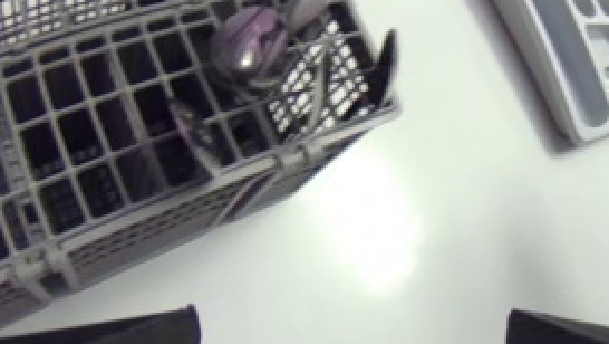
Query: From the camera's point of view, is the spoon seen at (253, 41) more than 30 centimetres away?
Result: No
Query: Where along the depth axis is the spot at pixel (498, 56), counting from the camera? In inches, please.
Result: The depth is 18 inches.
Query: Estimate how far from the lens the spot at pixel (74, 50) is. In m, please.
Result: Close to 0.17 metres.
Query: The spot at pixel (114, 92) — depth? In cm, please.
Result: Looks like 17 centimetres.
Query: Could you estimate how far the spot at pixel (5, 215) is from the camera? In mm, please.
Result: The camera is 148 millimetres from the spot at pixel (5, 215).
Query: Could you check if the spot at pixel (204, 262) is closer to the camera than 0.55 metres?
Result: Yes
